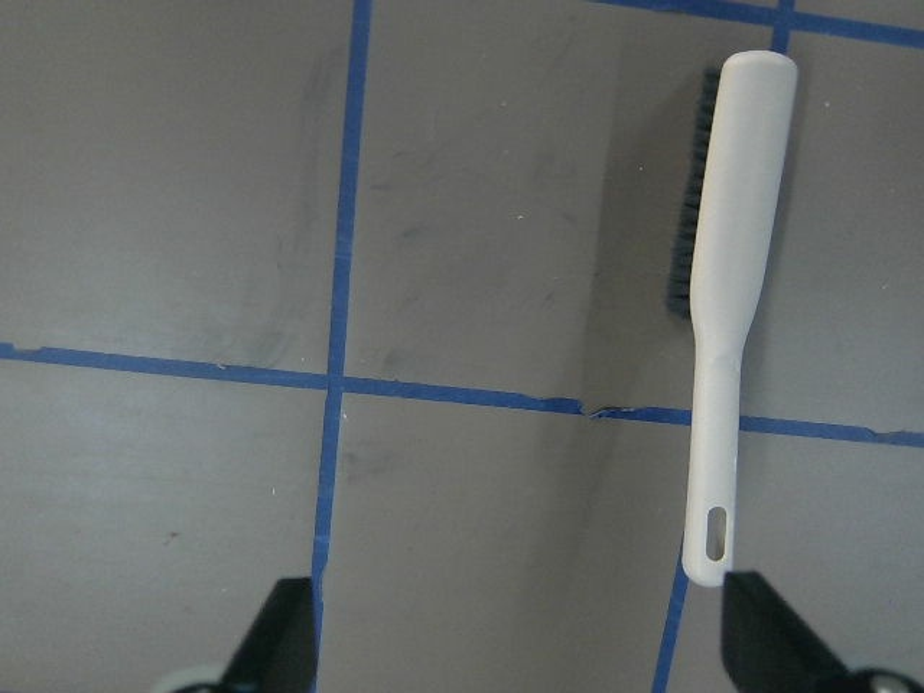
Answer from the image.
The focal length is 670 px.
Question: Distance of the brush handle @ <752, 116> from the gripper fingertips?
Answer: Approximately 11.1in

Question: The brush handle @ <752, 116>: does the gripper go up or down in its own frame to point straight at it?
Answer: Up

